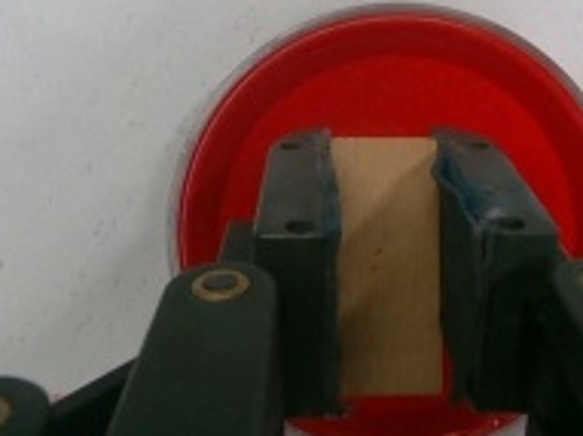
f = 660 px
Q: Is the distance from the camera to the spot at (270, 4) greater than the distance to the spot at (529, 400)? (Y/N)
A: Y
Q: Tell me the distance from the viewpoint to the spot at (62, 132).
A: about 0.138 m
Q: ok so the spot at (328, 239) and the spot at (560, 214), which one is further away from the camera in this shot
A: the spot at (560, 214)
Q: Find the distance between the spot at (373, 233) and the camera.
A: about 0.101 m
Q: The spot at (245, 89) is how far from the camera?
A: about 0.117 m
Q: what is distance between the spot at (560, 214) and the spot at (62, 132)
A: about 0.098 m
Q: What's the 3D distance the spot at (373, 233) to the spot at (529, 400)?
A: about 0.033 m
